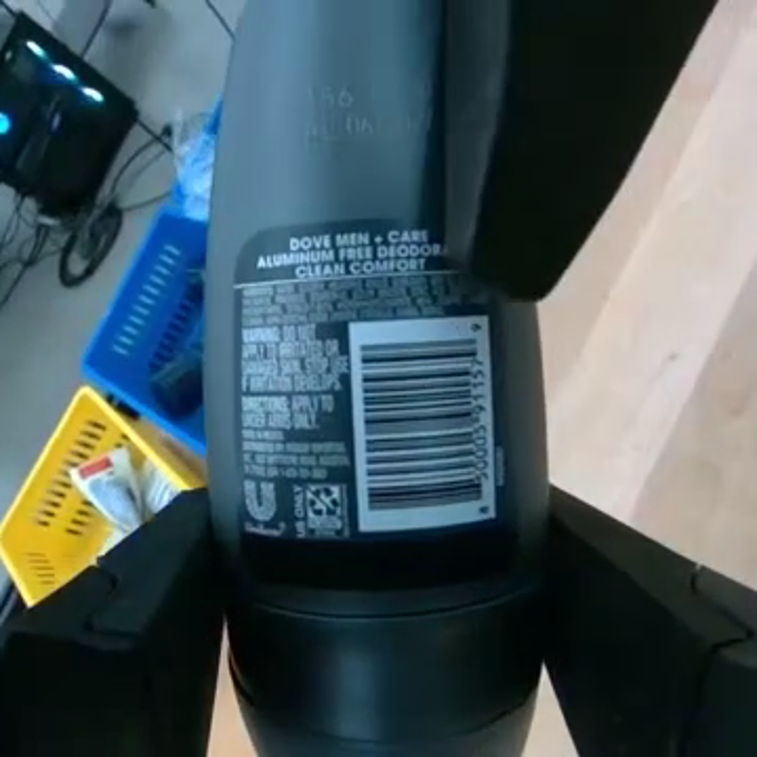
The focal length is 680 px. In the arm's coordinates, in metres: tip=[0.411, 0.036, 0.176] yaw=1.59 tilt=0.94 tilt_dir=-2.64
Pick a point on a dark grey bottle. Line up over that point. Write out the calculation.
Dark grey bottle: pixel (383, 400)
Spot straight below the gripper: (376, 504)
Gap right in the picture ≈ 0.018 m
Gap up in the picture ≈ 0.001 m
Picture right, in the arm's axes = (cos(yaw), sin(yaw)) = (cos(1.59), sin(1.59)) = (-0.019, 1.000)
Picture up, in the arm's axes = (-sin(yaw), cos(yaw)) = (-1.000, -0.019)
Move = gap right · picture right + gap up · picture up = 0.018 · (-0.019, 1.000) + 0.001 · (-1.000, -0.019) = (-0.001, 0.018) m
Target = tip + move = (0.411, 0.036) + (-0.001, 0.018) = (0.410, 0.054) m
Length of the move = √((-0.001)² + 0.018²) = 0.018 m
Lined up before the move (within 0.02 m)? 0.018 < 0.02, so yes
